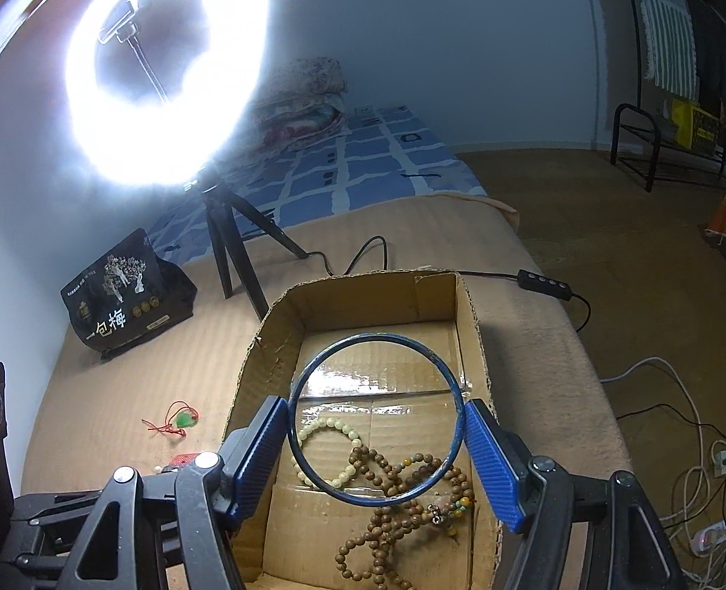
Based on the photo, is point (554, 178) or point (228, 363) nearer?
point (228, 363)

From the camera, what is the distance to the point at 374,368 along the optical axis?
0.883 feet

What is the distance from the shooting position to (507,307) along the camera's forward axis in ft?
0.969

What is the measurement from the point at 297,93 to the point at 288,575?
3.667ft

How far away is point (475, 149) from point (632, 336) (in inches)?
50.40

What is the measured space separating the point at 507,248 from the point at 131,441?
54.4 centimetres

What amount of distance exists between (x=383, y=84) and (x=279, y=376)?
1467 millimetres

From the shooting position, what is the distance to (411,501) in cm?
17.0

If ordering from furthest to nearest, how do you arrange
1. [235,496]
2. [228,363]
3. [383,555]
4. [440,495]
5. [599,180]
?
[599,180] > [228,363] > [440,495] > [383,555] > [235,496]

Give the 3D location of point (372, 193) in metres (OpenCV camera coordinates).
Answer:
(0.018, -0.193, 0.561)

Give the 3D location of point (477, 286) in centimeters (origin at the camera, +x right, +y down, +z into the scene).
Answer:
(12.7, -1.0, 32.4)

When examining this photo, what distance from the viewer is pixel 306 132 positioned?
37.14 inches

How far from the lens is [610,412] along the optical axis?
189mm

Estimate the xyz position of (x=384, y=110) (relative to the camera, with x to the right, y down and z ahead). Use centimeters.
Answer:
(9.4, -85.4, 122.9)

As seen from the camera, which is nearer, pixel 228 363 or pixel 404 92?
pixel 228 363

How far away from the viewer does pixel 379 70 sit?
1180 mm

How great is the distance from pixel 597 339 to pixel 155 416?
852mm

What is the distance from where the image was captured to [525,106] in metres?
1.251

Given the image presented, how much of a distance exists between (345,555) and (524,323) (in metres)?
0.263

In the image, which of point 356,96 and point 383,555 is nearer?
point 383,555

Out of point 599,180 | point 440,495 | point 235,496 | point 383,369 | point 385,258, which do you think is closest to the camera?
point 235,496

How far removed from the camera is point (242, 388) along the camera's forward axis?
22.0 centimetres

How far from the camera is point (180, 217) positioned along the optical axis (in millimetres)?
836
